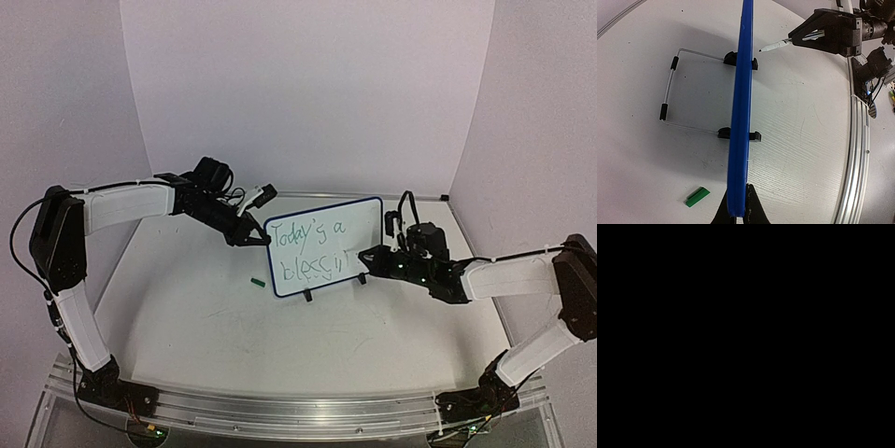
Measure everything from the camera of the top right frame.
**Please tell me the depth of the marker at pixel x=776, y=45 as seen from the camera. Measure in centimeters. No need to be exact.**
22 centimeters

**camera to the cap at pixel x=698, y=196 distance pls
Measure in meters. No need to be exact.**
0.21 meters

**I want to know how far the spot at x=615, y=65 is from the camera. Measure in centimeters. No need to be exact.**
25 centimeters

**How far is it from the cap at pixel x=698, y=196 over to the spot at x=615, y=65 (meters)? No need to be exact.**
0.30 meters

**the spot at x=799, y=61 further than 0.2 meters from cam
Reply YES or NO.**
YES

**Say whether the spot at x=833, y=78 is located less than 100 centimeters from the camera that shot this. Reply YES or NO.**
YES

